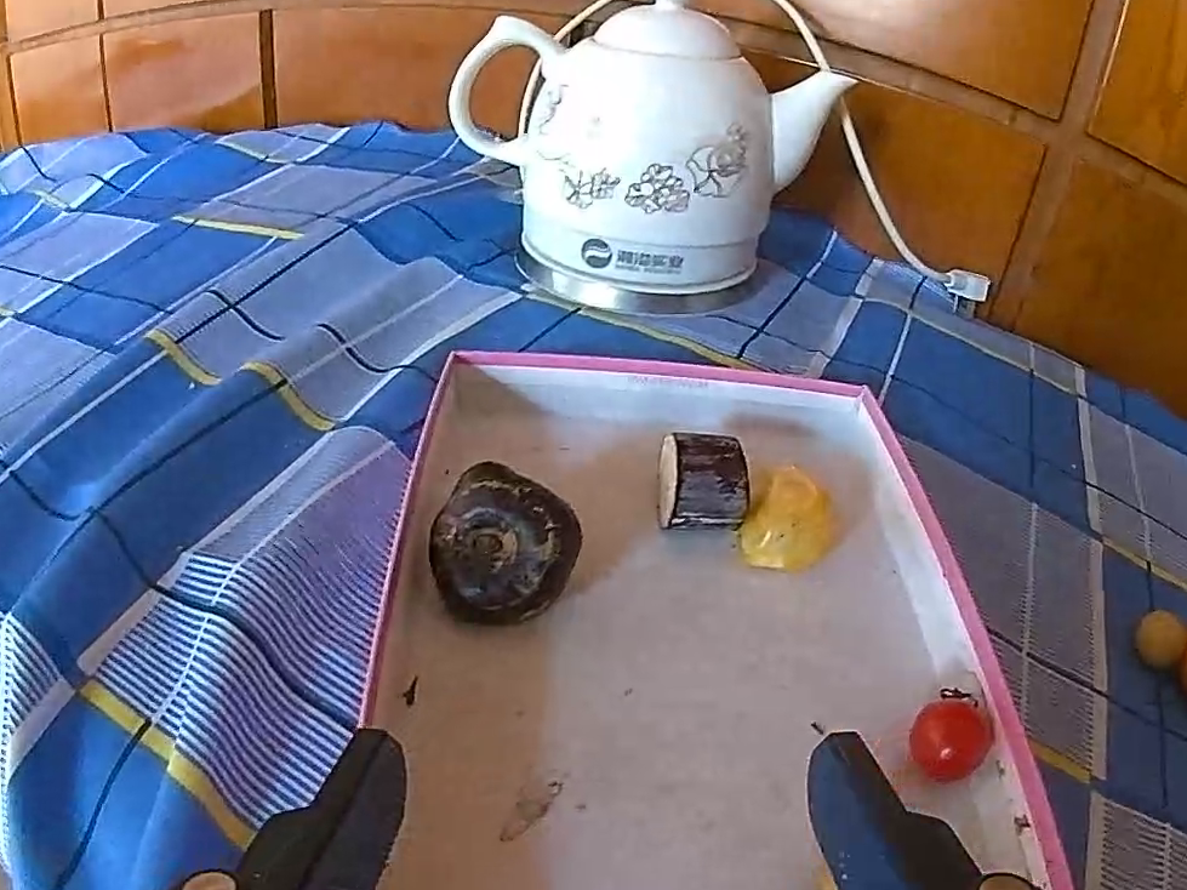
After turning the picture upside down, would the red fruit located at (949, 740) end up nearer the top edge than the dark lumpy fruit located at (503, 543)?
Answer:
Yes
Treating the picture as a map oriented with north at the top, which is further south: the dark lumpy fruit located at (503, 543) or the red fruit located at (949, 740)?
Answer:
The red fruit
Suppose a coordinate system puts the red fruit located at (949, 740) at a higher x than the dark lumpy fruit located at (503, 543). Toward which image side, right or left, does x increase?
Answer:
Right
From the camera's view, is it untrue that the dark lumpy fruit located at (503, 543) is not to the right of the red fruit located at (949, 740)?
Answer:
No
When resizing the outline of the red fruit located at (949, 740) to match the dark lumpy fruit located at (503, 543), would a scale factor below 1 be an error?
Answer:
Yes
